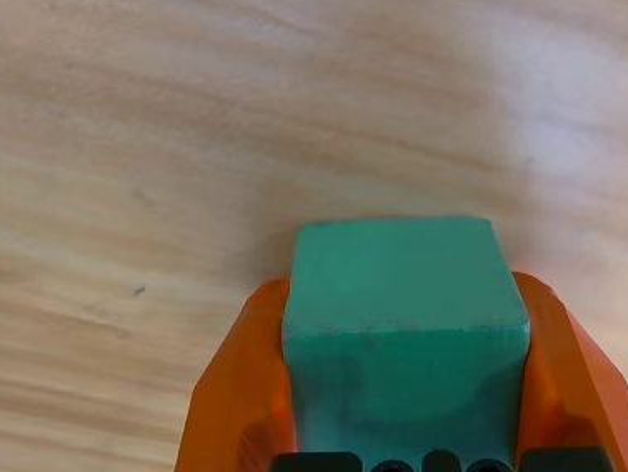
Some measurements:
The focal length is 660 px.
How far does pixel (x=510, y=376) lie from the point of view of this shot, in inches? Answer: 4.3 inches.
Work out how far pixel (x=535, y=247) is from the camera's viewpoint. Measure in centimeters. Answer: 14.1 centimeters.
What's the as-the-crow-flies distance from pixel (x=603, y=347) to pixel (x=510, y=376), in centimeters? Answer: 5.5 centimeters.
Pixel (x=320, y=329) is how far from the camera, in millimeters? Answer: 109 millimeters.
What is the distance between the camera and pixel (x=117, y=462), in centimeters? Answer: 18.2 centimeters.
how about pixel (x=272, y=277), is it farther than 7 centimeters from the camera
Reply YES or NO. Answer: YES.
